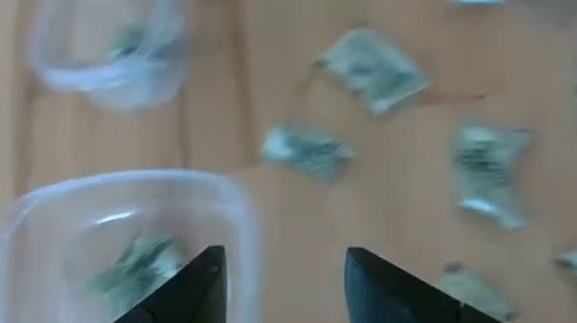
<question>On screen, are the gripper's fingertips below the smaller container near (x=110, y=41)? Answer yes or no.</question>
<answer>yes</answer>
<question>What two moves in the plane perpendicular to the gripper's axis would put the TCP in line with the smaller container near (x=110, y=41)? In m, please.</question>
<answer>0.108 m left, 0.047 m up</answer>
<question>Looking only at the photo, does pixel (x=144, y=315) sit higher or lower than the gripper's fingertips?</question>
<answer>lower</answer>
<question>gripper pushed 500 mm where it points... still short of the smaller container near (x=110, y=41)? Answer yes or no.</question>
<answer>no</answer>
